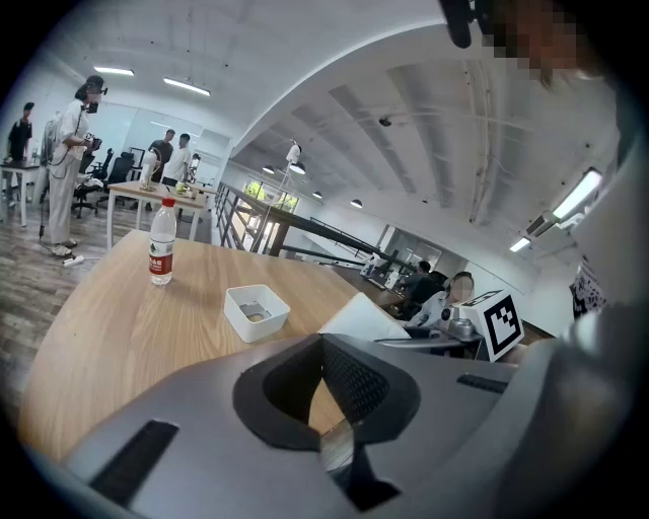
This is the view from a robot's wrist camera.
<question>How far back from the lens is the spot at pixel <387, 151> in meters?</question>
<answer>3.3</answer>
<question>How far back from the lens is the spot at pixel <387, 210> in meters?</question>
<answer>5.3</answer>
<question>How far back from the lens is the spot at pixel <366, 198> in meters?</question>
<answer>5.7</answer>
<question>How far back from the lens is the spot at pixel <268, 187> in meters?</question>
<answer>5.5</answer>
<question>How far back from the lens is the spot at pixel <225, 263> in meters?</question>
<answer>0.6</answer>
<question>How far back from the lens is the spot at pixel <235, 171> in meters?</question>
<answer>4.8</answer>
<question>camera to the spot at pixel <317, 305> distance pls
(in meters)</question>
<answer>0.6</answer>
